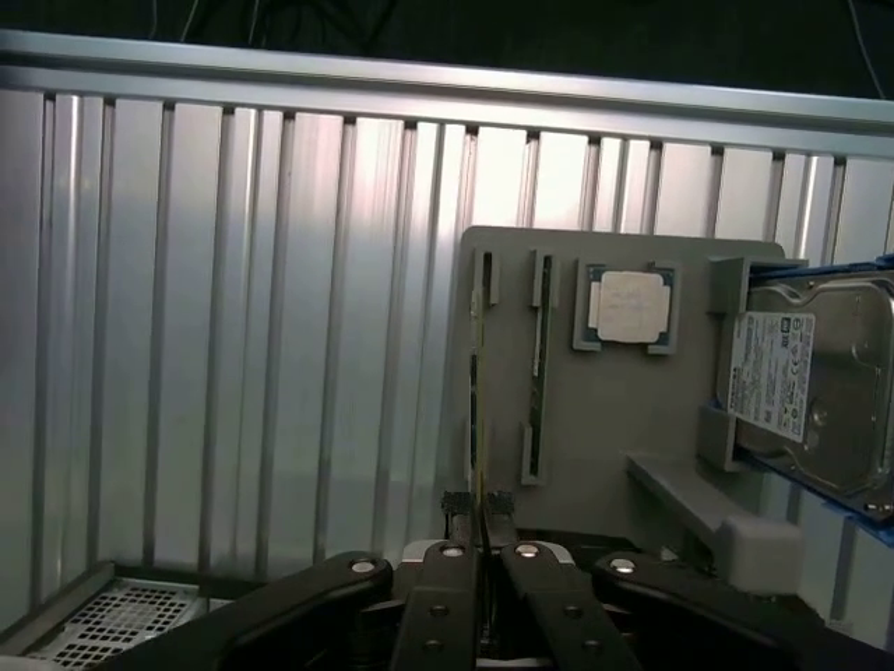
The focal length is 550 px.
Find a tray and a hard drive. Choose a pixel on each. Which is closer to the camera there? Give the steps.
Tray: at (613, 420), depth: about 35.7 cm
Hard drive: at (802, 379), depth: about 26.4 cm
Depths: 26.4 < 35.7
Closer to the camera: hard drive
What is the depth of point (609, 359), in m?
0.354
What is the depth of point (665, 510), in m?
0.358
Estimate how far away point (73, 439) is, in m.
0.371
